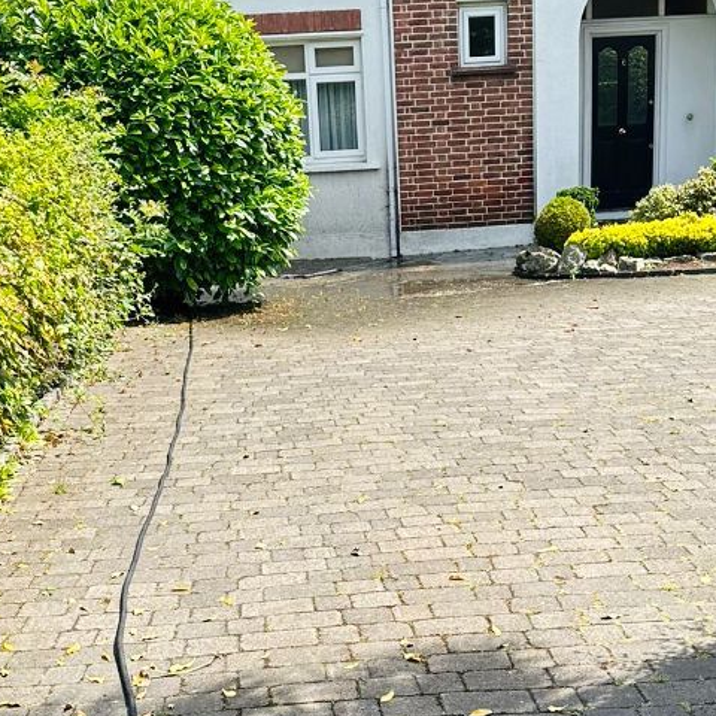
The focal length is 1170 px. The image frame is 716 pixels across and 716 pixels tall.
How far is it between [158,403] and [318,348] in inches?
85.5

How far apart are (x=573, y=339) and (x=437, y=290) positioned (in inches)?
130

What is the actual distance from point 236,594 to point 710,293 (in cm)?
839

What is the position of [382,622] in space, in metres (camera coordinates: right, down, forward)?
(0.10, 1.09, 4.85)

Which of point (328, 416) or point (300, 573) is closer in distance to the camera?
point (300, 573)

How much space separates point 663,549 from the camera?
5526 mm

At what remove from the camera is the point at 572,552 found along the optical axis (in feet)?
18.1

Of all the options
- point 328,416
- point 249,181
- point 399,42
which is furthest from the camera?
point 399,42

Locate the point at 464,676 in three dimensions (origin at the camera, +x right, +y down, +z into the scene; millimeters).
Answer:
(396, 1180, 4363)

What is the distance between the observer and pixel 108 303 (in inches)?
377

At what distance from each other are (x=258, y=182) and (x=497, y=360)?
3.88 m

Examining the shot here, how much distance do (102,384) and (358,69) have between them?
7.58 m

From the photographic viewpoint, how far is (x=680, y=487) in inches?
251

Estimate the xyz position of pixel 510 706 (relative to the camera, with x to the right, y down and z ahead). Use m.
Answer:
(0.54, 1.23, 4.15)

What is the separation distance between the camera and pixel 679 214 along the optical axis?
14.8 m

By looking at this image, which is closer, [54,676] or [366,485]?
[54,676]

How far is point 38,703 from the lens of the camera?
14.1 ft

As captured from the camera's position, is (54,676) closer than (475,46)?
Yes

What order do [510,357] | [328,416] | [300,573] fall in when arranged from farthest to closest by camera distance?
[510,357]
[328,416]
[300,573]

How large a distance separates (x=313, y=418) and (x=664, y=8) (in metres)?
11.2

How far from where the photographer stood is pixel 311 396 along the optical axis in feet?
29.0

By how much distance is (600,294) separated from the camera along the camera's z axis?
12.5 metres

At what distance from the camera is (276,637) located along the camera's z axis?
15.6ft
